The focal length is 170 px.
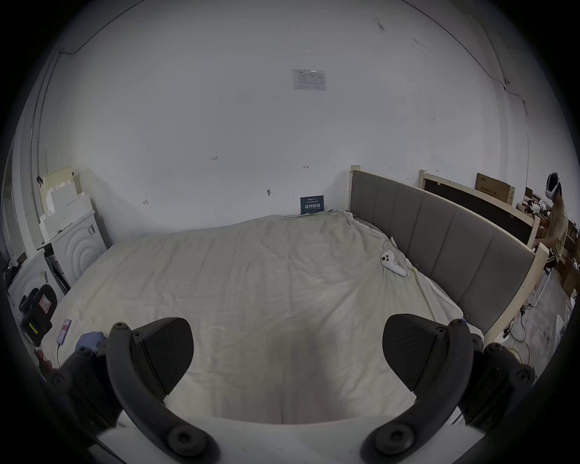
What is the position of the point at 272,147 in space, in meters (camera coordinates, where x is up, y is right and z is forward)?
(0.557, -0.119, 1.036)

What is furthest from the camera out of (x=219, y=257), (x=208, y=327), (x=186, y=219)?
(x=186, y=219)

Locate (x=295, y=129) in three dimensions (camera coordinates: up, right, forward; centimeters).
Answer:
(68.0, 3.6, 100.5)

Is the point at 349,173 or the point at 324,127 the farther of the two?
the point at 349,173

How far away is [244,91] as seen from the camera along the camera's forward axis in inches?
32.69

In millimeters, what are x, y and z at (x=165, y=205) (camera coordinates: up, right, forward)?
(200, -934, 1050)

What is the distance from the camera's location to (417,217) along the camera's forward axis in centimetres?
56.5

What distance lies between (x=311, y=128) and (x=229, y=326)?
3.877 feet

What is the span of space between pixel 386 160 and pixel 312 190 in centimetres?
68.5

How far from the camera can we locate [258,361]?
35.2 centimetres

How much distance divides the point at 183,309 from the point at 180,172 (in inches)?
36.48

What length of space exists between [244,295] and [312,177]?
91.8 cm

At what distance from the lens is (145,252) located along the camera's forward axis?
824 mm

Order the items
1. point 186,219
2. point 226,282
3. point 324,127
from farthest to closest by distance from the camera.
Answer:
point 186,219, point 324,127, point 226,282

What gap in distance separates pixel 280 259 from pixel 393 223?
0.56 m

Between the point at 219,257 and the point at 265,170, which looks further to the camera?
the point at 265,170

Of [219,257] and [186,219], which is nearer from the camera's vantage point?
[219,257]

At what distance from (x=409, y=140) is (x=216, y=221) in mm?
1736

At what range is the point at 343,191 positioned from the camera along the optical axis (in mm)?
1251

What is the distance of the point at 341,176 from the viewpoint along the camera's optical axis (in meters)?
1.20

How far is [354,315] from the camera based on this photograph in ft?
1.49

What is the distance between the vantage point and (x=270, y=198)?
1.18 m

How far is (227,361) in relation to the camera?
1.135 feet
